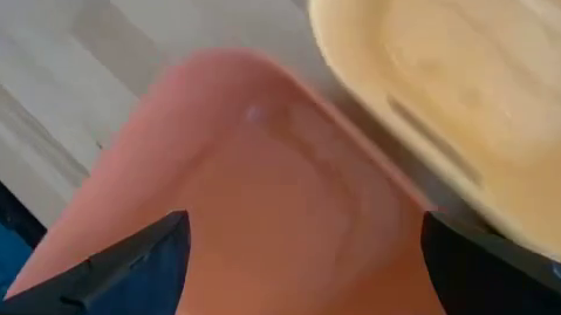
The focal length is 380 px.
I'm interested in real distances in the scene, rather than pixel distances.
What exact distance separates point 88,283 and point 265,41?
10.01 inches

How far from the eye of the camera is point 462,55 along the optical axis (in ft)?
0.81

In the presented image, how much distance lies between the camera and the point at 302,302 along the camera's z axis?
31.7cm

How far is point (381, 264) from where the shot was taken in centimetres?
28.7

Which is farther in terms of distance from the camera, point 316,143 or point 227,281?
point 227,281

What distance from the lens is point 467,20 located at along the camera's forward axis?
0.796 ft

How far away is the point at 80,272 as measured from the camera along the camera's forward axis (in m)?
0.07

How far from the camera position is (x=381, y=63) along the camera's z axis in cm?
26.1

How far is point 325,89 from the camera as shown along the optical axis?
283 mm

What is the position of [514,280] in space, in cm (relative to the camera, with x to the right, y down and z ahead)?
(4.5, 2.4, 7.3)

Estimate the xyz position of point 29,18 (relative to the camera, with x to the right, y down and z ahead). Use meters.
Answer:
(-0.236, -0.131, 0.353)

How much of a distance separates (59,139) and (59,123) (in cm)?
1.7

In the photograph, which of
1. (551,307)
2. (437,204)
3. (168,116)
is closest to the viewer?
(551,307)

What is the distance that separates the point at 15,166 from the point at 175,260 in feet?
1.32

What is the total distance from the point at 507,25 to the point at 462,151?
0.272 ft

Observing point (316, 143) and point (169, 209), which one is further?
point (169, 209)

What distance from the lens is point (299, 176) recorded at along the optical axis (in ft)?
0.98

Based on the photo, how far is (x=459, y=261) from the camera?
9.1cm

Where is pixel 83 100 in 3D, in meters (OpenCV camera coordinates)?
(-0.184, -0.054, 0.353)

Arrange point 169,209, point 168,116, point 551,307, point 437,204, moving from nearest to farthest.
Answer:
1. point 551,307
2. point 168,116
3. point 437,204
4. point 169,209

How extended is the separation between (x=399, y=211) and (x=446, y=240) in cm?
18.8

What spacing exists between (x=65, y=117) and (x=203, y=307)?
0.23m
